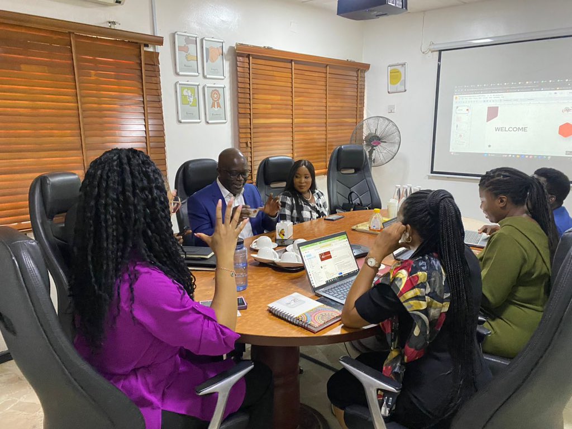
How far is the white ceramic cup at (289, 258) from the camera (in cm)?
180.2
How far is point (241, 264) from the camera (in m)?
1.59
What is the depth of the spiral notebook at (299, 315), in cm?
135.0
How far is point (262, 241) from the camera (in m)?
1.99
